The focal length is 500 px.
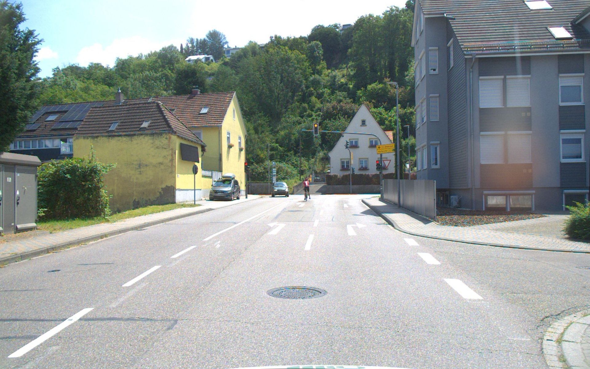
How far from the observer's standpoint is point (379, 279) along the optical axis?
792 cm

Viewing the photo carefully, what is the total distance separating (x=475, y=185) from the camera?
2444 cm

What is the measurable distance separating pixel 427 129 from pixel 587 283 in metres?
22.1

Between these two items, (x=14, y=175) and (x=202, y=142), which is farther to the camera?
(x=202, y=142)

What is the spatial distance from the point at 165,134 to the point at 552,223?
25065 millimetres

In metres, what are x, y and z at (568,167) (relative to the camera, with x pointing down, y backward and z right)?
(-0.64, -24.05, 13.03)

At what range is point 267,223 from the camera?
18986 mm

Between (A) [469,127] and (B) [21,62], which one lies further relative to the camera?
(A) [469,127]

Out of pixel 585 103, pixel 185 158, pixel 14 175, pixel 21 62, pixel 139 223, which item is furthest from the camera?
pixel 185 158

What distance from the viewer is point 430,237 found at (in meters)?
14.2

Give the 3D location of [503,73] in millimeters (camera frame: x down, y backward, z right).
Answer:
(-5084, -24391, 10023)

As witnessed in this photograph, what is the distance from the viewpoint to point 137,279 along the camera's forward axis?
848cm

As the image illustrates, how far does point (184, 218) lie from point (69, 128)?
3228 centimetres

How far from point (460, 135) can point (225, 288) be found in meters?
21.3

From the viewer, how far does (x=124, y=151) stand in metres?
34.8

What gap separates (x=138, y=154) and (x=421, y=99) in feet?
63.4

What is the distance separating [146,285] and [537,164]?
71.5 feet

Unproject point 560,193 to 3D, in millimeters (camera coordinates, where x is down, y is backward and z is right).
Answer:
(556, -24140, 12699)

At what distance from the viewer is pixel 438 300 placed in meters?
6.52

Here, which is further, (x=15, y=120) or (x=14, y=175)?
(x=14, y=175)

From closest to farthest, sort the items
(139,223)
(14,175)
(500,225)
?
1. (14,175)
2. (500,225)
3. (139,223)

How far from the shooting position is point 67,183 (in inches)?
706

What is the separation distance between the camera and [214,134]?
4453 centimetres
